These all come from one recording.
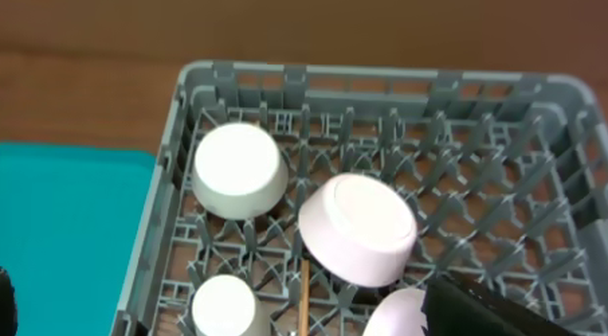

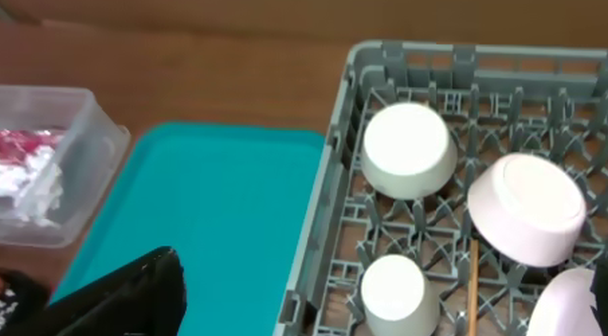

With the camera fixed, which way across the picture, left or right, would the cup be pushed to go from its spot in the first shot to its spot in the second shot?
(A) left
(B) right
(B) right
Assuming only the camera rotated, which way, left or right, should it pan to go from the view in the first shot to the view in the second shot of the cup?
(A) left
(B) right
(A) left
